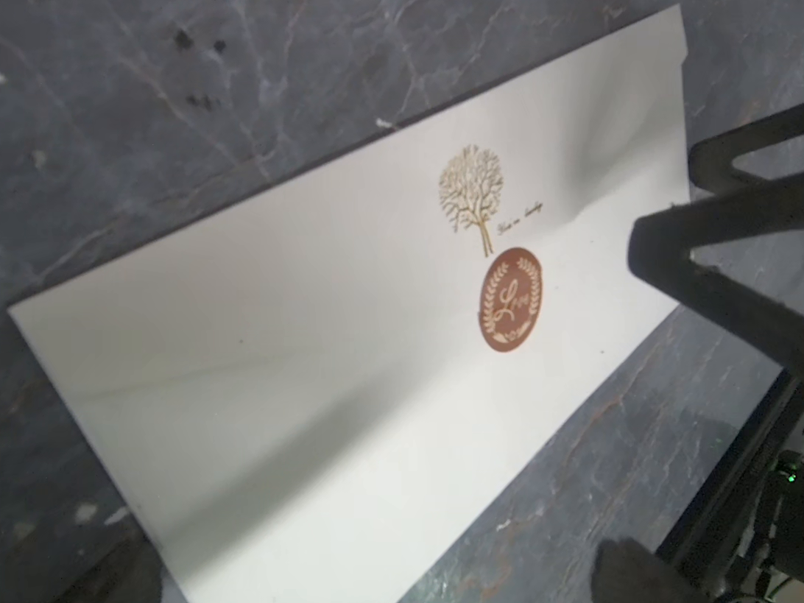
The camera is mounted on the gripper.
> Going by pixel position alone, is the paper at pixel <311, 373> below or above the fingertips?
Above.
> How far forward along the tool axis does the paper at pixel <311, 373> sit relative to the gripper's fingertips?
Approx. 30 millimeters.
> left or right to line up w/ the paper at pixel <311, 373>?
Left.
